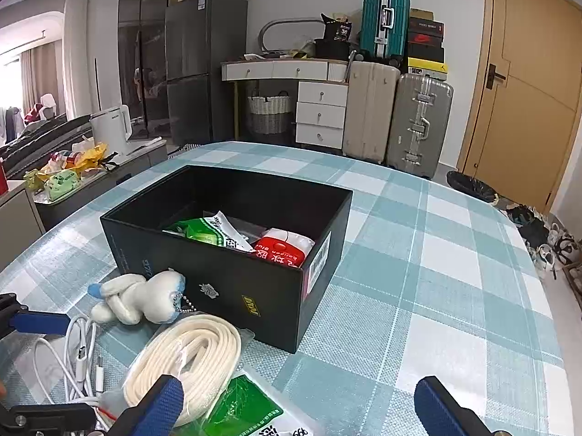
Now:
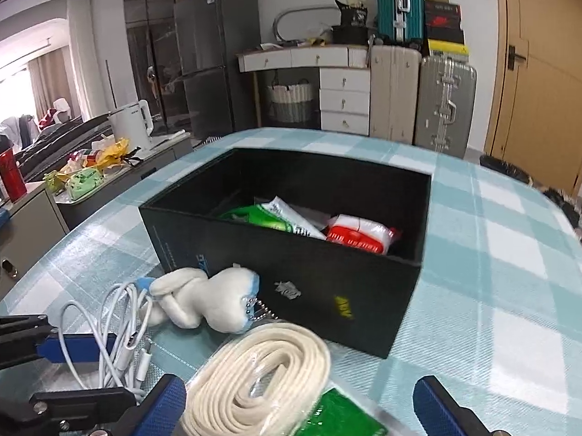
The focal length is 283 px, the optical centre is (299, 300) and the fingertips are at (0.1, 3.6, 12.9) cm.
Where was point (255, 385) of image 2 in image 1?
[182, 363]
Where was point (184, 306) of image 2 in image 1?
[127, 305]
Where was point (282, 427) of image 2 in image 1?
[199, 401]
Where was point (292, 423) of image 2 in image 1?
[208, 400]
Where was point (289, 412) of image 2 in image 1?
[204, 388]
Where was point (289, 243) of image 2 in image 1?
[211, 253]
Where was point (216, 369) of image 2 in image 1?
[152, 353]
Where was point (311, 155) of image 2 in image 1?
[255, 175]
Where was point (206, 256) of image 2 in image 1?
[151, 262]
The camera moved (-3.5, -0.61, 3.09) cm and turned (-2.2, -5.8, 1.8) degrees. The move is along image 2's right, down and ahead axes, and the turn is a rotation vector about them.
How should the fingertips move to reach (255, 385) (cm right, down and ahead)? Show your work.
Same point in image 1: (182, 363)
Lens distortion: too large to triangulate
Depth: about 13.7 cm
Right of the camera: about -2.2 cm
Down from the camera: about 4.3 cm
From the fingertips = (right, down, depth) - fingertips = (-2.2, 4.3, 13.7) - (0.1, 3.6, 12.9) = (-2.3, 0.7, 0.8) cm
Between the fingers? maybe
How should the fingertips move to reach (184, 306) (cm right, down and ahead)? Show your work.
Same point in image 1: (127, 305)
Lens distortion: too large to triangulate
Depth: about 16.5 cm
Right of the camera: about -7.2 cm
Down from the camera: about 0.4 cm
From the fingertips = (right, down, depth) - fingertips = (-7.2, 0.4, 16.5) - (0.1, 3.6, 12.9) = (-7.3, -3.2, 3.6) cm
Between the fingers? no
